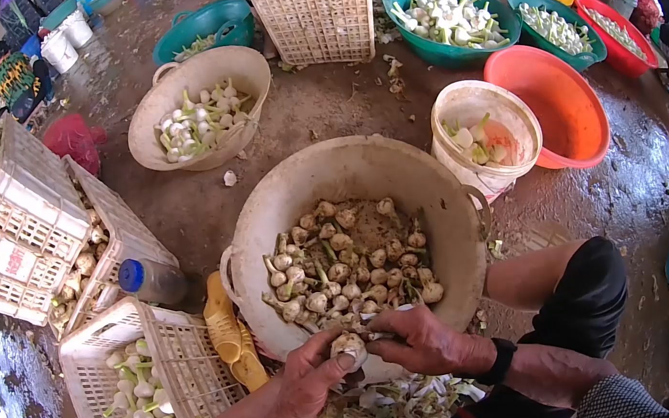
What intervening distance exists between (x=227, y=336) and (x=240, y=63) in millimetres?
908

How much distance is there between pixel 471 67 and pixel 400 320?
1.063m

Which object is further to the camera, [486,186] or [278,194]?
[278,194]

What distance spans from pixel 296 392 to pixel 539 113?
1.177 m

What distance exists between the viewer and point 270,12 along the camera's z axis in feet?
2.468

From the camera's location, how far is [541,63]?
31.86 inches

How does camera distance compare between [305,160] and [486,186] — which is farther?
[305,160]

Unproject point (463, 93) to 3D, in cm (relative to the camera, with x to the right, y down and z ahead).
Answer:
(32.9, -28.9, 65.5)

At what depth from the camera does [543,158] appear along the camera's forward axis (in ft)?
2.147

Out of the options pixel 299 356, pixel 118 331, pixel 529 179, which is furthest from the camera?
pixel 529 179

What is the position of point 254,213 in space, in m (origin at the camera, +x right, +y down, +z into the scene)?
(-0.181, 0.011, 0.655)

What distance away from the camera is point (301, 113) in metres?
0.964

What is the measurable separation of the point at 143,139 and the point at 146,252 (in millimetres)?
463

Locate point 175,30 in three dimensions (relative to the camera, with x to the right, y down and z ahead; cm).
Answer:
(-82.9, -94.4, 117.8)

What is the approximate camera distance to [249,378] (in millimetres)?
628

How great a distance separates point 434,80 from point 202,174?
34.94 inches

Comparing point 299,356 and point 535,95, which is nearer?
point 299,356

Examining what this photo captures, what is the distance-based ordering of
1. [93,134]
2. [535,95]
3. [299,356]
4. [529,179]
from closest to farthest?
[299,356] < [529,179] < [535,95] < [93,134]

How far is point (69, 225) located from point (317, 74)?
0.956 metres

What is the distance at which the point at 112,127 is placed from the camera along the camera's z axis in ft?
3.833

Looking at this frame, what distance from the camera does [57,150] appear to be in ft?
2.305

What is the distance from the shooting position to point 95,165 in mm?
842

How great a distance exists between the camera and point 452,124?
73.3 centimetres
